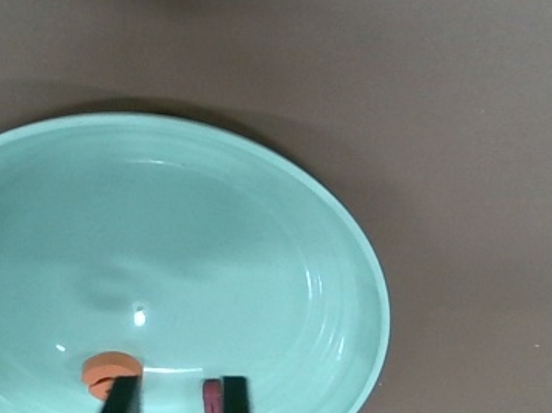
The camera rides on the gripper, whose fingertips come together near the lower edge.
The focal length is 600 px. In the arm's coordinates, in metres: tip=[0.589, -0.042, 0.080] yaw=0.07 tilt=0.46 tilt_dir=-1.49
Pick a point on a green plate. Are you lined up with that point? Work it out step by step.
Green plate: at (181, 242)
Spot straight below the gripper: (186, 242)
Error right in the picture ≈ -0.002 m
Error up in the picture ≈ 0.000 m
Picture right, in the arm's axes = (cos(yaw), sin(yaw)) = (cos(0.07), sin(0.07)) = (0.998, 0.070)
Picture up, in the arm's axes = (-sin(yaw), cos(yaw)) = (-0.070, 0.998)
Move = error right × picture right + error up × picture up = -0.002 × (0.998, 0.070) + 0.000 × (-0.070, 0.998) = (-0.002, 0.000) m
New position = tip + move = (0.589, -0.042) + (-0.002, 0.000) = (0.587, -0.042) m
Distance to move = √((-0.002)² + 0.000²) = 0.002 m
Lined up (within 0.02 m)? 0.002 < 0.02, so yes
